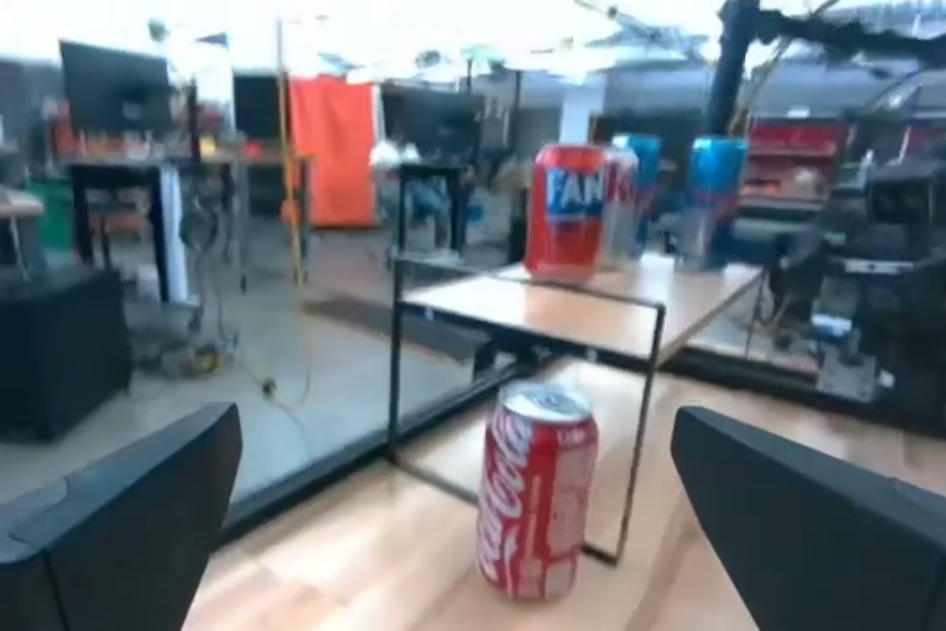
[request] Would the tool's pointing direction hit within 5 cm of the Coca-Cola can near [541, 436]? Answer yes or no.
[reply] No
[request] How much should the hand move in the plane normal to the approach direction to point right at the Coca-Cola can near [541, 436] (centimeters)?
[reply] 6.5 cm right / 11.2 cm down
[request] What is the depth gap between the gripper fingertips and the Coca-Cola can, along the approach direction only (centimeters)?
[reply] Approx. 18.9 cm
